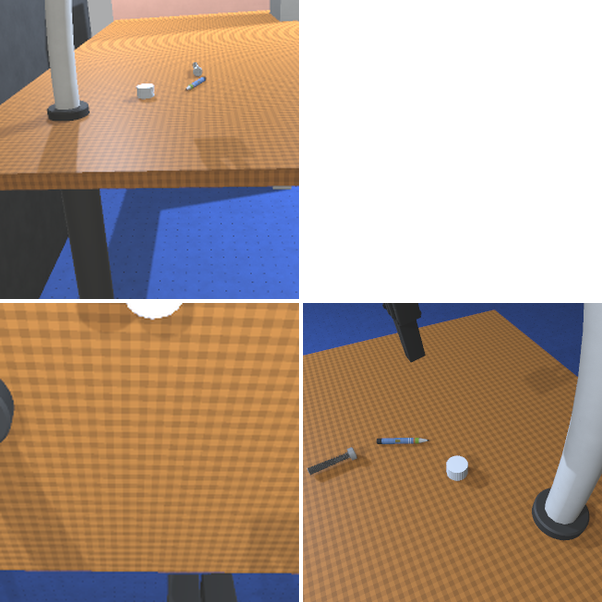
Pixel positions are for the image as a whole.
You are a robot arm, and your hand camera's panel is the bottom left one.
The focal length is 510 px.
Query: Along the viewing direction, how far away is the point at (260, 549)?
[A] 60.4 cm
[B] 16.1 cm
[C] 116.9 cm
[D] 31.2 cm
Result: [A] 60.4 cm
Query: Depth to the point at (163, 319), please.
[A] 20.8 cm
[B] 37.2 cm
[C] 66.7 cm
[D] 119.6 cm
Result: [B] 37.2 cm
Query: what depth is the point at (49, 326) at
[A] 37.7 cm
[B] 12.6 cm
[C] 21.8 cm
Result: [A] 37.7 cm
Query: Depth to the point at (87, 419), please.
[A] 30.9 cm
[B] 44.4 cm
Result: [B] 44.4 cm
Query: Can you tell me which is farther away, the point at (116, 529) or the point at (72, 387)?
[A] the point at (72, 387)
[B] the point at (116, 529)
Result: [B] the point at (116, 529)
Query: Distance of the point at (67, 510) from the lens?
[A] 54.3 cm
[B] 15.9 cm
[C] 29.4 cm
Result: [A] 54.3 cm
